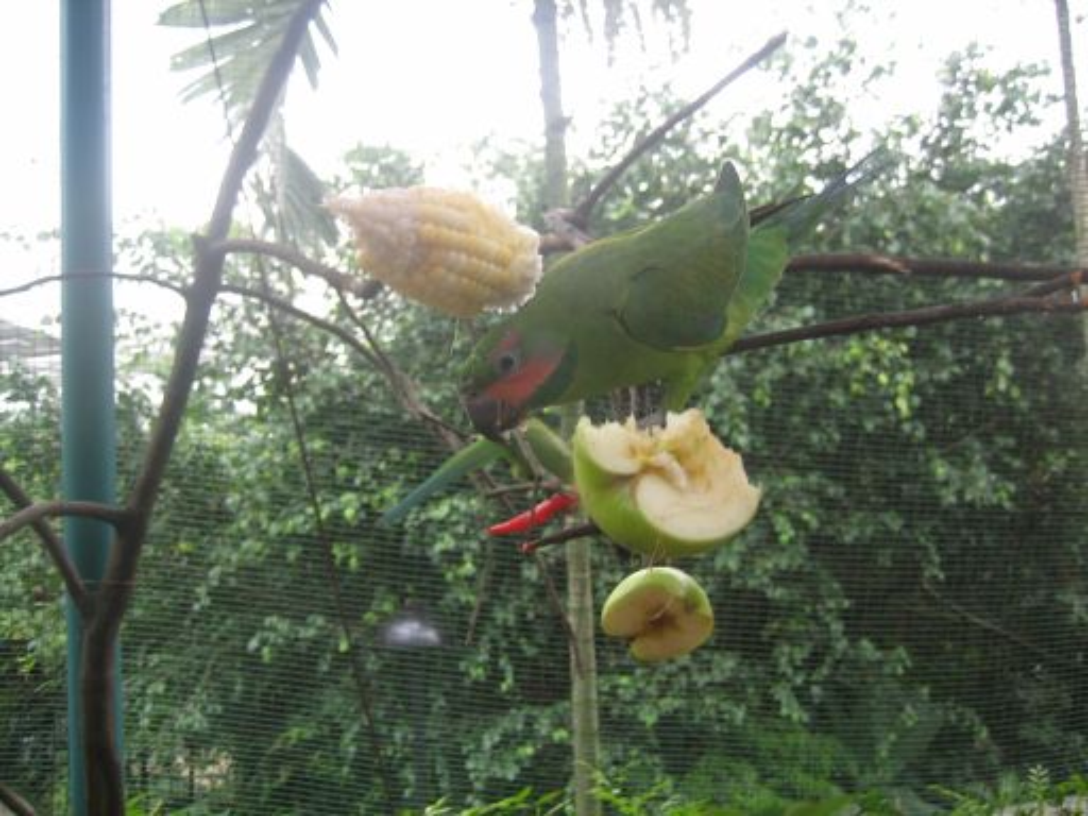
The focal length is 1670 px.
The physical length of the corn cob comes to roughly 88 mm.
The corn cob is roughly 47 mm across.
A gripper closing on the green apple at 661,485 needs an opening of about 72 mm.
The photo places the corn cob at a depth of 655 mm.
